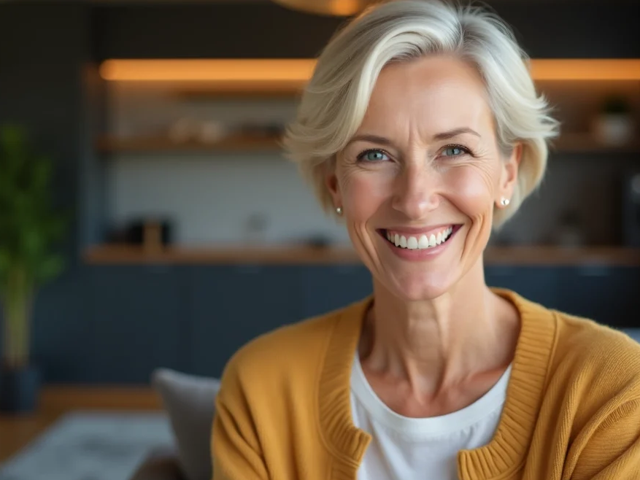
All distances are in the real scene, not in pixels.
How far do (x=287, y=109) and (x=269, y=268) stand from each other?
1277 mm

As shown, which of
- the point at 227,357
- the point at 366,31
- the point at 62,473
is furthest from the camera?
the point at 227,357

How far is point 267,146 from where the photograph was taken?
580 centimetres

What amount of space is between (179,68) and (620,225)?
3.34 metres

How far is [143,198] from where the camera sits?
20.4ft

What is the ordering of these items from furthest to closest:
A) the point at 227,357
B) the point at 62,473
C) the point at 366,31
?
1. the point at 227,357
2. the point at 62,473
3. the point at 366,31

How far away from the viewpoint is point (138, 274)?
556 centimetres

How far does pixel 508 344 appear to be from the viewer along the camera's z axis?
1.38 m

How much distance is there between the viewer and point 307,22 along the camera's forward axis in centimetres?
554

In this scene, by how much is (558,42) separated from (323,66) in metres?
4.58

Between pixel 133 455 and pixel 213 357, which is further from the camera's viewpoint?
pixel 213 357

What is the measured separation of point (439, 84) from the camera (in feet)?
3.99

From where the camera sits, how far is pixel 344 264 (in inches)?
215

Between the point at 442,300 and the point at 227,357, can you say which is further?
the point at 227,357

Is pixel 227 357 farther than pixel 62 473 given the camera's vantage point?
Yes

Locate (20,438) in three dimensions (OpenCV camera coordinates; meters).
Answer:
(-1.69, 1.12, 4.80)

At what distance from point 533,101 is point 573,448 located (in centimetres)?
53

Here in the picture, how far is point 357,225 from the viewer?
1263 mm

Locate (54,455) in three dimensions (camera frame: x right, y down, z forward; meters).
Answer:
(-1.38, 1.12, 4.43)

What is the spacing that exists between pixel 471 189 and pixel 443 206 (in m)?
0.05

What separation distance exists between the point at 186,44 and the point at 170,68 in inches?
16.4

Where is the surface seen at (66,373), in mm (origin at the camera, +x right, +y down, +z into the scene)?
(-1676, 883, 5615)

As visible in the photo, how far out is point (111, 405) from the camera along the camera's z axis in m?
5.58
